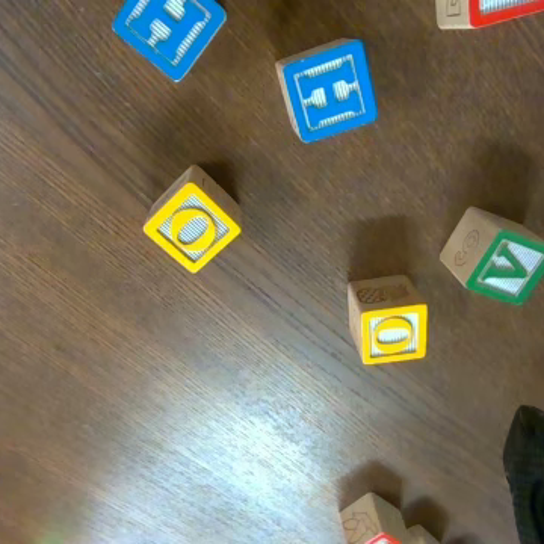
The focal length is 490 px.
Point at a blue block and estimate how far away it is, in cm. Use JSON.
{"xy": [328, 88], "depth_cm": 18.2}
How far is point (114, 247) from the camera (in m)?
0.242
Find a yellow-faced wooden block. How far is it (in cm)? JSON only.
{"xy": [386, 302], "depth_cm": 22.8}
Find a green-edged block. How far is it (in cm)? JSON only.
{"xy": [520, 257], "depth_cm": 21.1}
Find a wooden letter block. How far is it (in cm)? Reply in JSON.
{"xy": [194, 213], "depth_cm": 20.3}
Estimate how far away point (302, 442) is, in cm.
29.9
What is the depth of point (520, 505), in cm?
8.7
